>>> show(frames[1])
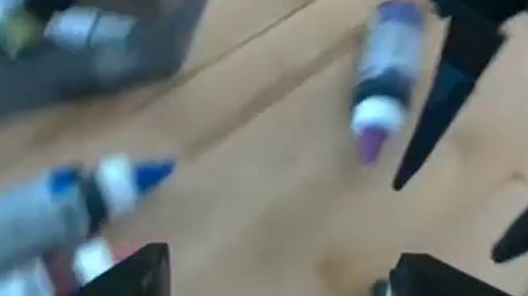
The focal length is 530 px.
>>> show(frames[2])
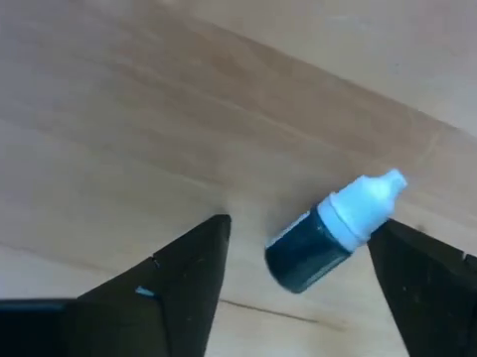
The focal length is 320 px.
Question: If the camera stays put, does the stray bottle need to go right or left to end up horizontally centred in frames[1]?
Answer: left

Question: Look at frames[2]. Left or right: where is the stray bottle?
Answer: right

